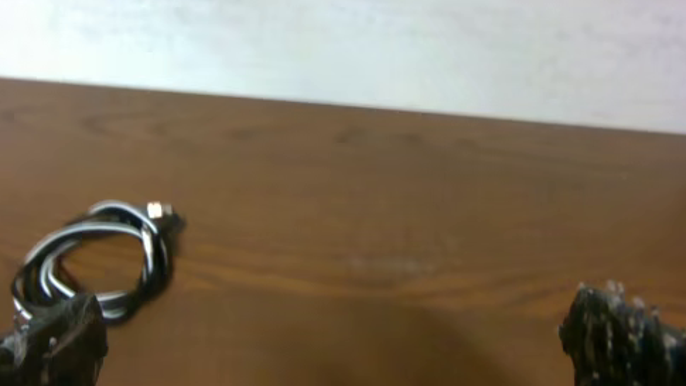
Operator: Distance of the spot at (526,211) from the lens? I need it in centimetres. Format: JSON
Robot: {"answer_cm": 51.5}
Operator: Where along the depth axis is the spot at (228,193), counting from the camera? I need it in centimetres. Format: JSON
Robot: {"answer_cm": 49.8}
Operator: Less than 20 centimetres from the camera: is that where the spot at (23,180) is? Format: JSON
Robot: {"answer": false}
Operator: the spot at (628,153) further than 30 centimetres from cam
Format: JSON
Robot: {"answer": true}
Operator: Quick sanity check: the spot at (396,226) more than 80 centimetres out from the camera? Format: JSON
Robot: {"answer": false}
